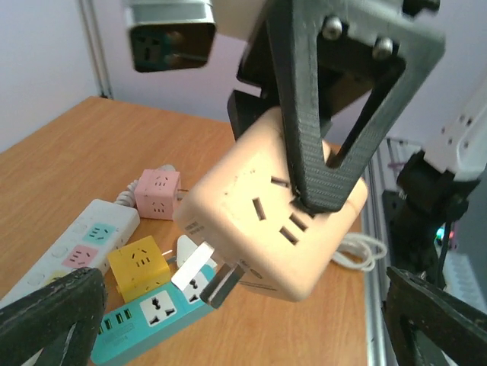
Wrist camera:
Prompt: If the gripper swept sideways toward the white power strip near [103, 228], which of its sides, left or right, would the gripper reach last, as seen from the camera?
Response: Left.

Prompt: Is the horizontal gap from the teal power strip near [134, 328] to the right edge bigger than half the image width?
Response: Yes.

